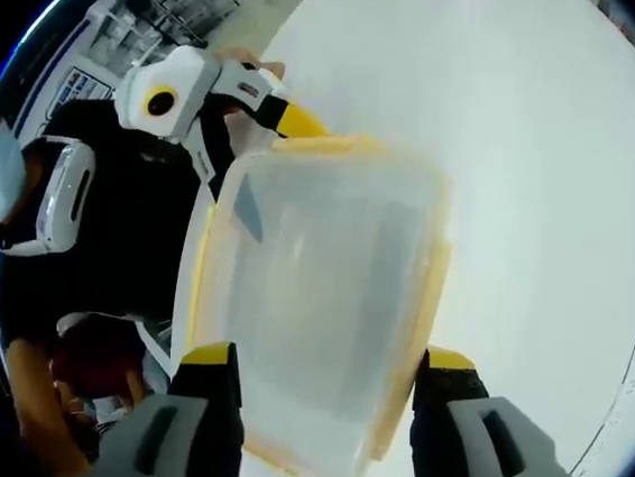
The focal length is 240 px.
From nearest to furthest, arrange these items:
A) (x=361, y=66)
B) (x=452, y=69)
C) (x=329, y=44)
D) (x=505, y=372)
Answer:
1. (x=505, y=372)
2. (x=452, y=69)
3. (x=361, y=66)
4. (x=329, y=44)

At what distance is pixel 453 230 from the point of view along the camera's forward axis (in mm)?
158

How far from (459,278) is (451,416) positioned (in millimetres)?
123

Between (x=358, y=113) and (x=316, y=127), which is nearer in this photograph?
(x=316, y=127)

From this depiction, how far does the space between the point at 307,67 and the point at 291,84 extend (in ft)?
0.11

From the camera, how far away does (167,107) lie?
144mm

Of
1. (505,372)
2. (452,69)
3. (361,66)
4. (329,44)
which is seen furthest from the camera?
(329,44)

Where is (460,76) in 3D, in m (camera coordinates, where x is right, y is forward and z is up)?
(0.148, 0.172, 0.173)

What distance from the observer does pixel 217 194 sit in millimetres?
197

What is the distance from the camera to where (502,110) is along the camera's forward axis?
0.496 feet

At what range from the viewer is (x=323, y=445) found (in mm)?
158

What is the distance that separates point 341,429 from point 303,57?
0.43 meters

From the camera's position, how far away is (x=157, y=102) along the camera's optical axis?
13.4 centimetres

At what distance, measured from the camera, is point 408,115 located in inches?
7.40

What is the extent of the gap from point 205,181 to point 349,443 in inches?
10.71

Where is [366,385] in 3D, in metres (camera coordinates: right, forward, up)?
(0.037, 0.158, -0.115)

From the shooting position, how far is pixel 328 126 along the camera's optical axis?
218 millimetres

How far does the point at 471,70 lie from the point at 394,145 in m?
0.15

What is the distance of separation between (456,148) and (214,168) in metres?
0.21

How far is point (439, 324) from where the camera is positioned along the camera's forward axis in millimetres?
149

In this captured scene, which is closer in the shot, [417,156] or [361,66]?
[417,156]

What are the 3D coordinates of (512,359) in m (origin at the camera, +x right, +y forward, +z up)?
(0.149, 0.118, -0.093)

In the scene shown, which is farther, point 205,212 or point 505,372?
point 205,212
